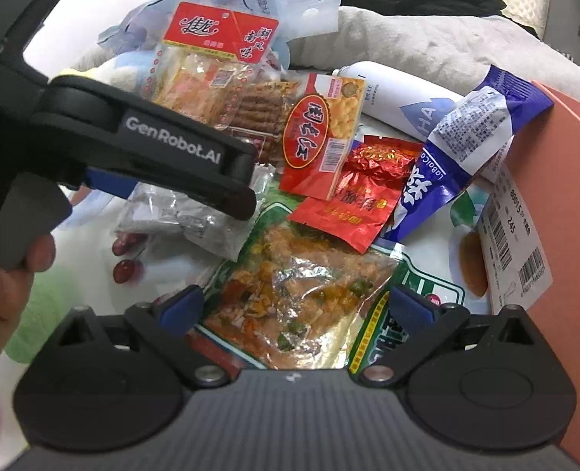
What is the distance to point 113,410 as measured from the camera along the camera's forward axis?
4.0cm

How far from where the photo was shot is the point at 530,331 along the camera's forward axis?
6.2cm

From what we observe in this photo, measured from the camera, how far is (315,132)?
0.198 metres

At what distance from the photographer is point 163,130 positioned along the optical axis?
0.077 metres

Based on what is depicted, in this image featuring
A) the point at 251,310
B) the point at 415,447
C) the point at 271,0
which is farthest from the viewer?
the point at 271,0

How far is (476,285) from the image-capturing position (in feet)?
0.499

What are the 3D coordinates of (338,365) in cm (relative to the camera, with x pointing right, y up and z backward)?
(2.3, -6.2, -12.7)

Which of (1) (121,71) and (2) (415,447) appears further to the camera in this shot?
(1) (121,71)

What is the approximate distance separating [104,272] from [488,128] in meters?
0.255

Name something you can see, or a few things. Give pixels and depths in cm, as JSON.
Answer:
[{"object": "green-edged snack bag", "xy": [298, 292], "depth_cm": 15.0}]

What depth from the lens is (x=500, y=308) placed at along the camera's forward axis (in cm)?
12.8

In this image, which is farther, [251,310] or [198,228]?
[198,228]

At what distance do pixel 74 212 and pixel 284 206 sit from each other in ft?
0.633

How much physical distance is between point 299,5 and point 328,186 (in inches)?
8.85

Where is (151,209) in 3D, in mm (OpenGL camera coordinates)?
(-91, 16, -174)

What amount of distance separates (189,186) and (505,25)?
0.745 m

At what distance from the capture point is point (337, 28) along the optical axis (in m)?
0.293

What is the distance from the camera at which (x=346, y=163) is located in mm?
197
